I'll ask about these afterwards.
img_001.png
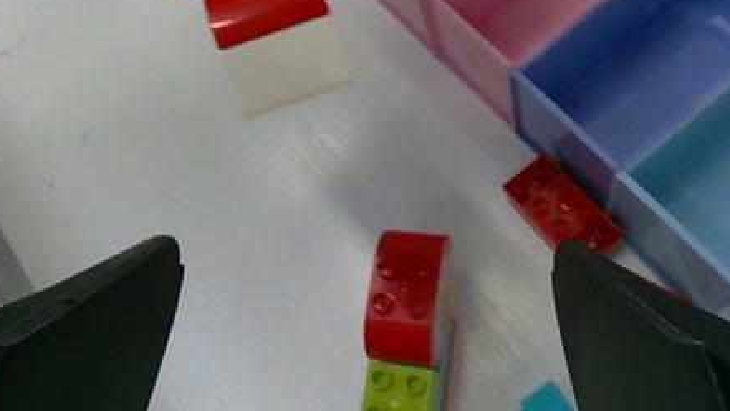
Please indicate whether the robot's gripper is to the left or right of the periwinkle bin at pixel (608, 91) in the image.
left
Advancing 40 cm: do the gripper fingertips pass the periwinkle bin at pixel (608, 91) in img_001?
yes
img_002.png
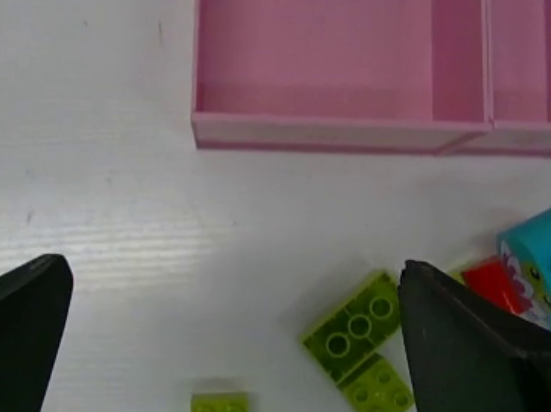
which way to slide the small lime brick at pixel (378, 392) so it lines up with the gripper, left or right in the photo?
left
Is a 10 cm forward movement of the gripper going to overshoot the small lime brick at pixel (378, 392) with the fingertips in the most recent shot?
yes
